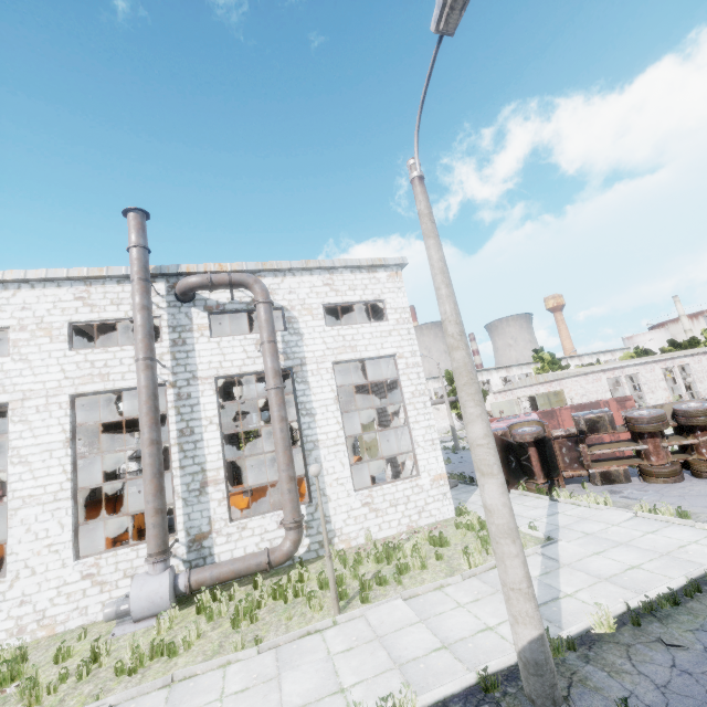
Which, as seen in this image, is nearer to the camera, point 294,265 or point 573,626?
point 573,626

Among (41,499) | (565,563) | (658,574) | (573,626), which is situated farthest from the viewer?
(41,499)

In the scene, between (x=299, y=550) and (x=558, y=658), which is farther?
(x=299, y=550)

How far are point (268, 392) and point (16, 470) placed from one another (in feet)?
25.8

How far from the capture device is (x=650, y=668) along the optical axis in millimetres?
5250

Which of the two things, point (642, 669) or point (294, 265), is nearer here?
point (642, 669)

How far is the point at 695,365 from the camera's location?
30.7 m

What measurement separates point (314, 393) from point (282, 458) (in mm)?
2970

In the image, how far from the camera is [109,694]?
7.00 m

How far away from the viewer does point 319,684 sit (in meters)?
6.14

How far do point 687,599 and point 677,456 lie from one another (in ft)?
32.3

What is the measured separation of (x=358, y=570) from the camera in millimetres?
10711

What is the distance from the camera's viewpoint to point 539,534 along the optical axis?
35.0 feet

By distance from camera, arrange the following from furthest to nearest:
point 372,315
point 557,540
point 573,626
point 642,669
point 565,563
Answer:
point 372,315 > point 557,540 > point 565,563 > point 573,626 > point 642,669

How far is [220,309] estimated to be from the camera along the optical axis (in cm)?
1371

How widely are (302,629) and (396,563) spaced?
3096 mm

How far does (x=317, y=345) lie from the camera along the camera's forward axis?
47.4 ft

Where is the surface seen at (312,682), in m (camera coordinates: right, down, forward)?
(-0.73, 5.80, 6.24)

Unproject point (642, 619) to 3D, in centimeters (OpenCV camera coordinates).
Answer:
(518, 476, 634)

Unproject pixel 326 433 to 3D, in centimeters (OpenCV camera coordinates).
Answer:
(-105, 310, 1367)

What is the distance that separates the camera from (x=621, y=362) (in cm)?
3253

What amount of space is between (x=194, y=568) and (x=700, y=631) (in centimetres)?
1249

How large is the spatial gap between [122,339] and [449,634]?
804 inches
